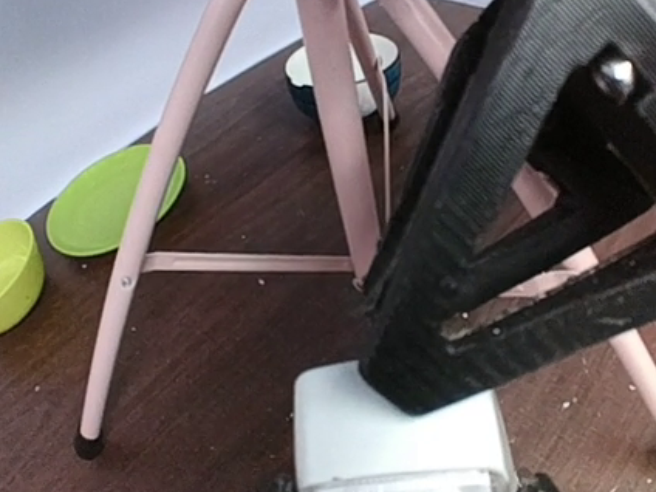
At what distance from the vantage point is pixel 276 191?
45.7 cm

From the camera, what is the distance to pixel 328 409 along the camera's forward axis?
97 mm

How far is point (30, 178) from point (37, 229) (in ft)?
0.224

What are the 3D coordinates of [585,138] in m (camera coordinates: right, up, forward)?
(0.059, 0.025, 0.109)

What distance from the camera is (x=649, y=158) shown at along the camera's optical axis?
6.9 centimetres

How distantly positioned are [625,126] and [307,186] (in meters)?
0.393

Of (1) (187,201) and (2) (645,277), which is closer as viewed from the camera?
(2) (645,277)

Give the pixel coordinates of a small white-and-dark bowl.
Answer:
(304, 81)

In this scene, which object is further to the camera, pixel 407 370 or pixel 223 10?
pixel 223 10

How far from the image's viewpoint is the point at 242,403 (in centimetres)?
32.2

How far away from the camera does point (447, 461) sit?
3.34 inches

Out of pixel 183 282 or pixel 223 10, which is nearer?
pixel 223 10

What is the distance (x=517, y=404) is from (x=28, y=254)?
0.383 m

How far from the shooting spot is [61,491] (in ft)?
0.973

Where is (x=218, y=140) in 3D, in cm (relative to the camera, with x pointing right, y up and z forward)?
(-11.6, 11.0, 53.3)

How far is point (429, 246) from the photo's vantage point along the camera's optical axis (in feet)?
0.254

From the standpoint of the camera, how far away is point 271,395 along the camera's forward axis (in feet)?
1.058

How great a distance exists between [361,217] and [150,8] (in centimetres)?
43.2
